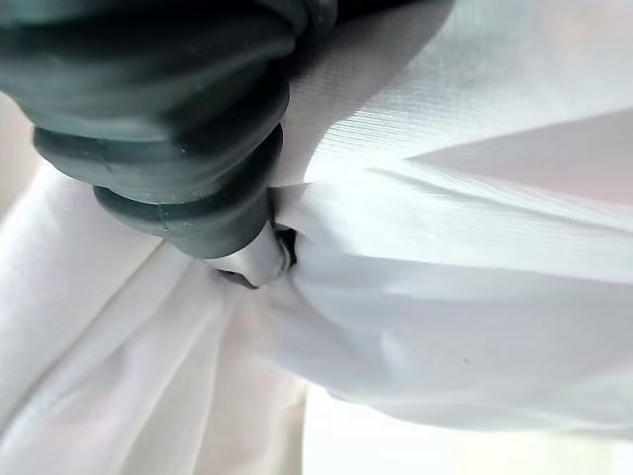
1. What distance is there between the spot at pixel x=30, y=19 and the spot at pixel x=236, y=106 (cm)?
7.8 cm
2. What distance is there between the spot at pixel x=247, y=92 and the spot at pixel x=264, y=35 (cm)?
1.2 cm
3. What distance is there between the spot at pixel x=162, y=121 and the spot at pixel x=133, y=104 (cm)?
0.6 cm
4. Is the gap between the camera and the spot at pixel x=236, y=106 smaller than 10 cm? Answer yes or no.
Yes
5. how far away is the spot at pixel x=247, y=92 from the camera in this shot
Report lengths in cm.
7.2 cm
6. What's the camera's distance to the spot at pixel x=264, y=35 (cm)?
6.4 cm
